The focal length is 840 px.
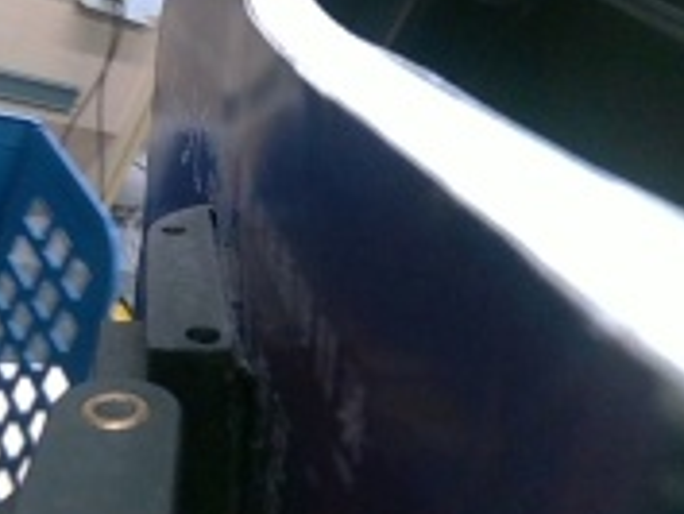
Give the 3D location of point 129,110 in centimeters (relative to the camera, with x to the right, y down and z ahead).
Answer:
(-47.2, -32.6, 180.6)

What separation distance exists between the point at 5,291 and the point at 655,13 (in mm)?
1360

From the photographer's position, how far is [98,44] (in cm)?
165.4

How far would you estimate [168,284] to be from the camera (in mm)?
97

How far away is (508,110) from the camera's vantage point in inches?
66.25

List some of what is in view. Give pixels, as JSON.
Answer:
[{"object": "red-brown magazine", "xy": [500, 407]}]

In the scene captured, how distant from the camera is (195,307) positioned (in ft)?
0.307

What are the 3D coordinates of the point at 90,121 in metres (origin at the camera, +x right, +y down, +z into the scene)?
(-0.550, -0.297, 1.770)

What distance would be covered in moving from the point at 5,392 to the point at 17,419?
14 mm

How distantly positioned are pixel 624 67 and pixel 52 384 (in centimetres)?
140.3

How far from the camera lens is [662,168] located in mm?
1469

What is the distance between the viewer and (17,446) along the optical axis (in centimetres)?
30.1

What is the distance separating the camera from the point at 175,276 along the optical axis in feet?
0.323

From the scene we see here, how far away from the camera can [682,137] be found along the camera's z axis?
144.7 centimetres
